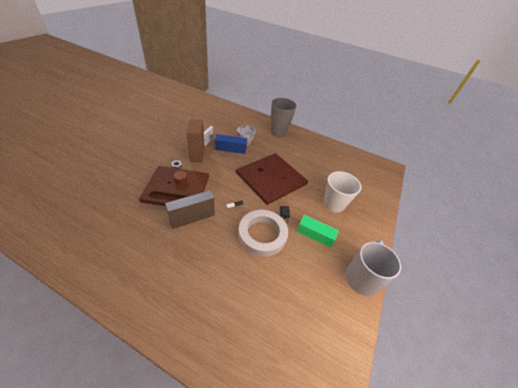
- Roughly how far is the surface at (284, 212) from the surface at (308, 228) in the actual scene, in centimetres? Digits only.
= 7.8
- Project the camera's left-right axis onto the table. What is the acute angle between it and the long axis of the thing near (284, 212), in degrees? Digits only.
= 89
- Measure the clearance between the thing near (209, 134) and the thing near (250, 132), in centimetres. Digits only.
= 7.8
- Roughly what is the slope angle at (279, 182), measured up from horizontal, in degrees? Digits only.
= 1
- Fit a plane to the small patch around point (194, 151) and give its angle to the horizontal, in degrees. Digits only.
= 90
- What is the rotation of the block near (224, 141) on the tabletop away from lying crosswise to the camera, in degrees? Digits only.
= 5
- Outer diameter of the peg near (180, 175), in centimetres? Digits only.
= 3.2
